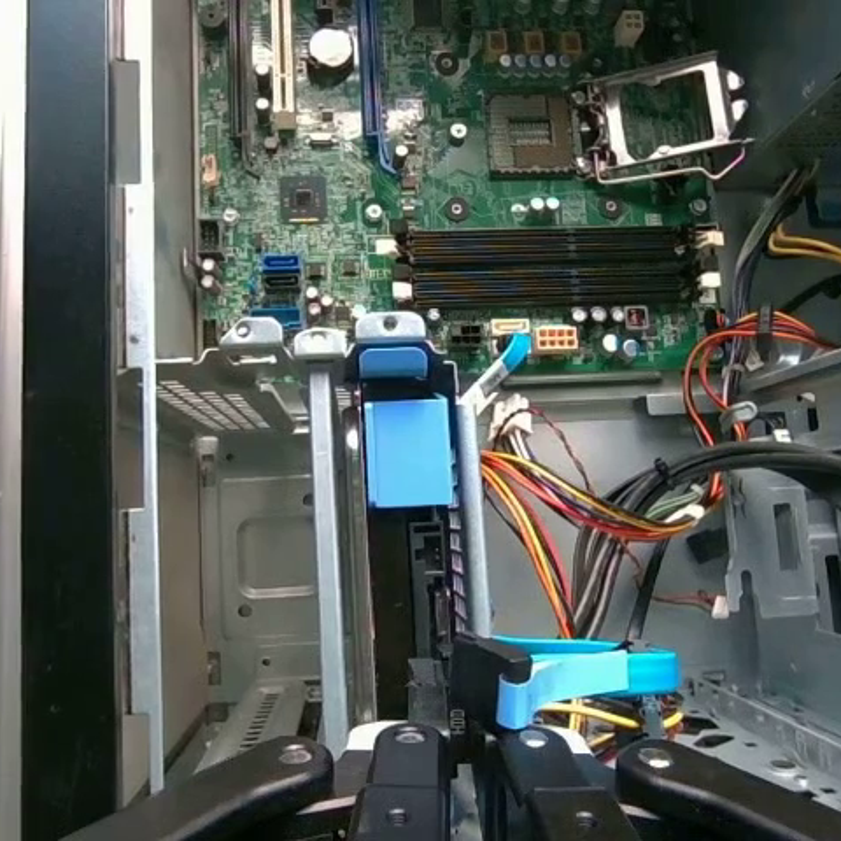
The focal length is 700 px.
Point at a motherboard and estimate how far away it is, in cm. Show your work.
Position in the image: (395, 148)
Edge pixels: (200, 187), (710, 187)
Size in the image = 710 - 200 = 510 px
Actual size ≈ 24.3 cm
Distance = focal length * actual size / size in the image = 700 * 24.3 / 510 = 33.4 cm
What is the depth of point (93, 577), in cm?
14.5
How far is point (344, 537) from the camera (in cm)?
17.7
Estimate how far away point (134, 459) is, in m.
0.16
